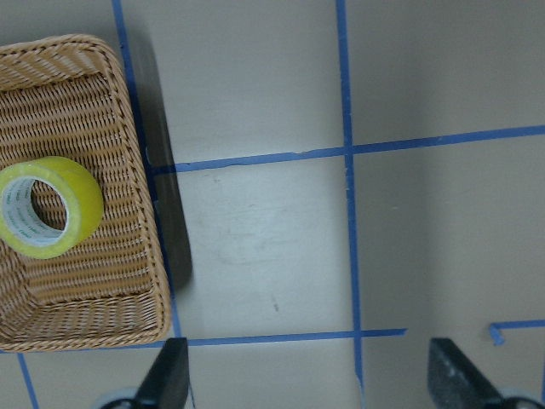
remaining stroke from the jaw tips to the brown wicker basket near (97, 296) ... 344 millimeters
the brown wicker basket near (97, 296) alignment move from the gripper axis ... left 246 millimeters and down 100 millimeters
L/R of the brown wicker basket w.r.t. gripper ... left
